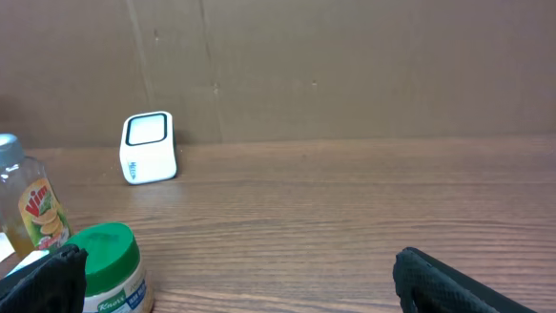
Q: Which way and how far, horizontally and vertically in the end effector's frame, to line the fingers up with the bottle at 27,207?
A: left: 0.233 m; down: 0.118 m
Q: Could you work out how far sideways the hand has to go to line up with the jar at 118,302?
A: left: 0.109 m
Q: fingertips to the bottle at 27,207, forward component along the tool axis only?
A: 0.194 m
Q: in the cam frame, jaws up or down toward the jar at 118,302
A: down
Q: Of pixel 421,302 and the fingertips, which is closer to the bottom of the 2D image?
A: pixel 421,302
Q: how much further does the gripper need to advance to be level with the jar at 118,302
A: 0.109 m
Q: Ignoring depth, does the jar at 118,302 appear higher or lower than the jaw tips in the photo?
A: lower
